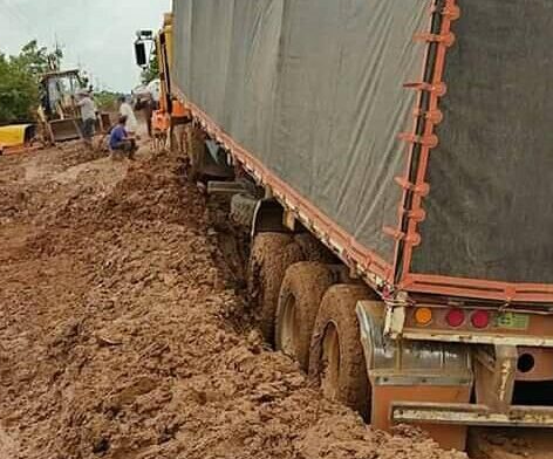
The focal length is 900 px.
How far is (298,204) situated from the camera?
667 cm

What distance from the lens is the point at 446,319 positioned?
15.6ft

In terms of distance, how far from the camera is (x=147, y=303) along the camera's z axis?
26.6 ft

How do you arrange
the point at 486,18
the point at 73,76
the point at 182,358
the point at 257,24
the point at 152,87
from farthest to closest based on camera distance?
the point at 73,76, the point at 152,87, the point at 257,24, the point at 182,358, the point at 486,18

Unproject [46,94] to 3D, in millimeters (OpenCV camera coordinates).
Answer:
(-7794, -4579, 30060)

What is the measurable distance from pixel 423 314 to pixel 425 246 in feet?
1.27

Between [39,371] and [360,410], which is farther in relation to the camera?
[39,371]

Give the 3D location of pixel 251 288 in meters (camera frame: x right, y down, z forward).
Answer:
(-0.24, 0.56, 8.48)

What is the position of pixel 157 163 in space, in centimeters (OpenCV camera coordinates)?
(-215, -120, 1616)

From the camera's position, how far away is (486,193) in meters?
4.59

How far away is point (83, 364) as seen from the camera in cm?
716

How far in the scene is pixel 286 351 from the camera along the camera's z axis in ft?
23.3

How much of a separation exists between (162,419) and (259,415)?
0.72 m

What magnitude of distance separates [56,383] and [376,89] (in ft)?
12.5

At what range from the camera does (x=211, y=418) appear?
5412mm

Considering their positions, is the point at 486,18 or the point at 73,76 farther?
the point at 73,76

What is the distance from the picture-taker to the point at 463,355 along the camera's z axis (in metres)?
5.01

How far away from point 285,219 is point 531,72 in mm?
3701

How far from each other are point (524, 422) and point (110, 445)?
2494 millimetres

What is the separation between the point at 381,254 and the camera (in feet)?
15.8

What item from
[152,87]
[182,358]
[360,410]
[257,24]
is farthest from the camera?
[152,87]

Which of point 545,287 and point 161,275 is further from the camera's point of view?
point 161,275

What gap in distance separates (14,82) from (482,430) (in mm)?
41155
